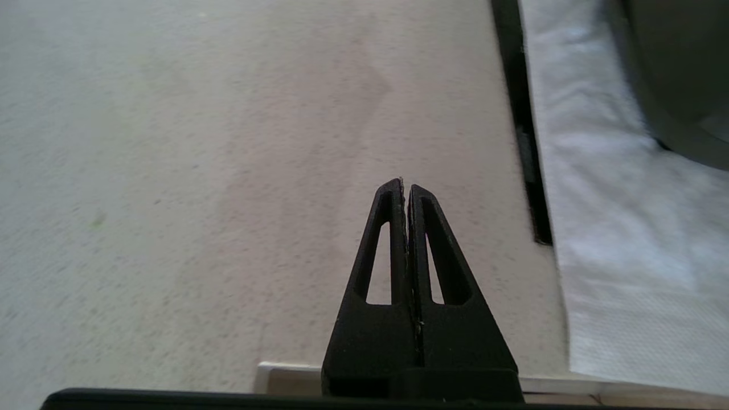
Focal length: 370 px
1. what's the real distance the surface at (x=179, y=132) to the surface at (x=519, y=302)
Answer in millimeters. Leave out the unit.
295
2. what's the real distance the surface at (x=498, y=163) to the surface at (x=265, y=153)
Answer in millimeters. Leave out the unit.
190
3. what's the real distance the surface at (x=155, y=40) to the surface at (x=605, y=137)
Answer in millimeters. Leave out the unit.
428
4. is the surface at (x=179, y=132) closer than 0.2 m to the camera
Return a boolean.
false
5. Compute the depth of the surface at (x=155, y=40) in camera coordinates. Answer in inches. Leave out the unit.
14.3
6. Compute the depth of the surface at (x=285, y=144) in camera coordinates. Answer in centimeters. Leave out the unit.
30.5
